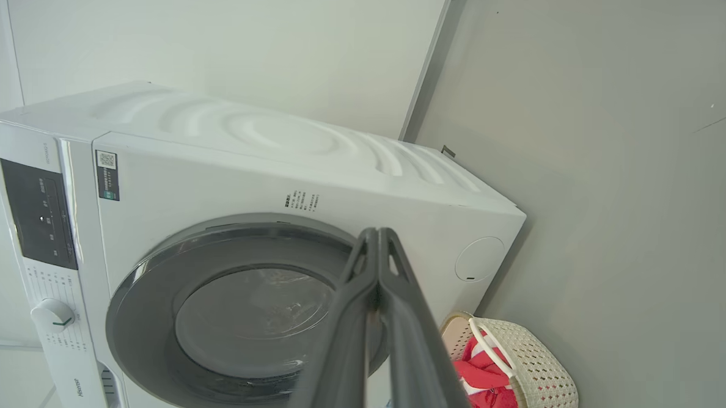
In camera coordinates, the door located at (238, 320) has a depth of 0.55 m.
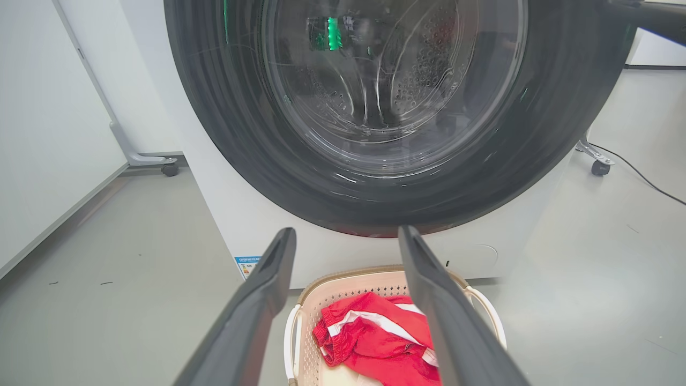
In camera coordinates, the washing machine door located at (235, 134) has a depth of 0.32 m.
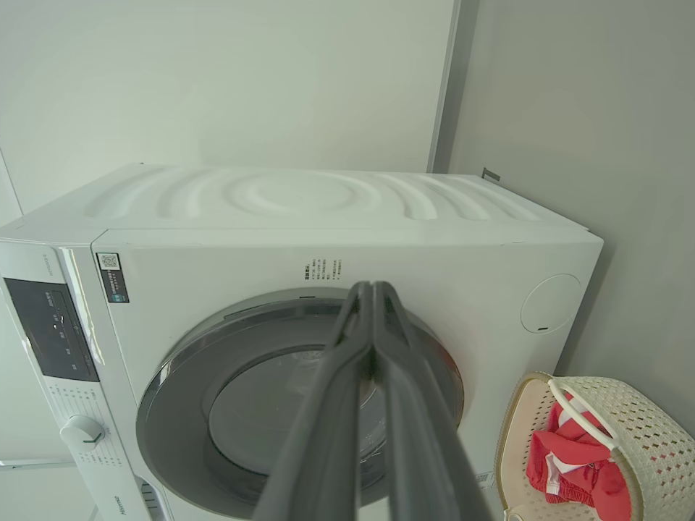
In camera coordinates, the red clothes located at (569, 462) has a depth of 0.45 m.
